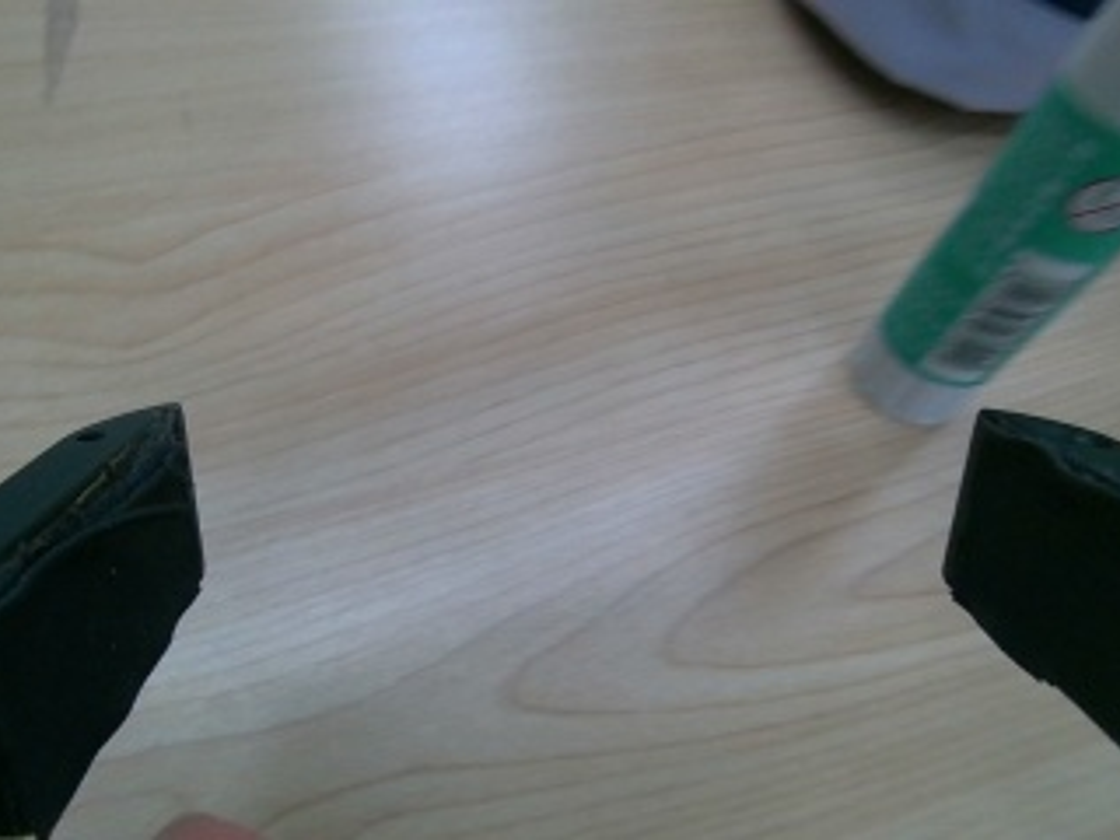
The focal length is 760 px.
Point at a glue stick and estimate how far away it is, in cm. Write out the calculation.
Location: (1037, 225)
Opposite edges: (994, 161), (1119, 251)
Size in the image = √((1119 − 994)² + (251 − 161)²) = 154 px
Physical size ≈ 2.3 cm
Distance = focal length × physical size ÷ size in the image = 760 × 2.3 ÷ 154 = 11.4 cm
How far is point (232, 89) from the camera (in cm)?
21.0
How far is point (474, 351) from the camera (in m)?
0.167
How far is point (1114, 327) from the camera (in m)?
0.180
